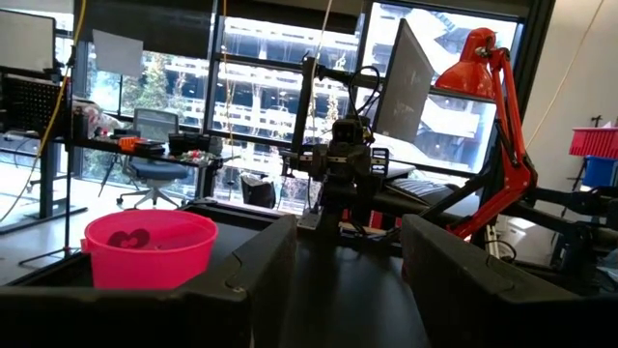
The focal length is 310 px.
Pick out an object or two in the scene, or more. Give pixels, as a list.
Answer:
- pink basket (150, 246)

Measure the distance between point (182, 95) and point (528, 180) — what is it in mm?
3621

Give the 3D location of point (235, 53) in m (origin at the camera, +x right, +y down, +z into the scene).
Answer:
(-0.844, -1.357, 3.430)

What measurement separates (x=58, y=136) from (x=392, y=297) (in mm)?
2314

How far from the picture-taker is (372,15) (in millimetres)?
3269

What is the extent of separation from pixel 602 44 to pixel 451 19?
51.53 inches

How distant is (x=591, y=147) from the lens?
2187 mm

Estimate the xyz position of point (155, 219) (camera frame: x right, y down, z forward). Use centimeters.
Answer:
(-22.0, 6.0, 44.0)

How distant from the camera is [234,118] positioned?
138.73 inches

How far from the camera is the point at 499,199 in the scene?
1.712 feet

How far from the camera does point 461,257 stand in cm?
7.2

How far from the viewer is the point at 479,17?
10.492 feet

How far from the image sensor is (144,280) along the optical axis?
1.067ft

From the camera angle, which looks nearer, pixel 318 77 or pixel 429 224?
pixel 429 224

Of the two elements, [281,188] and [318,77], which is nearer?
[318,77]

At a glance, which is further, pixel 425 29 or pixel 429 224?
pixel 425 29

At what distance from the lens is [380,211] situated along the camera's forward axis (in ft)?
3.643

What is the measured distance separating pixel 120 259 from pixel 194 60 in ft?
11.725
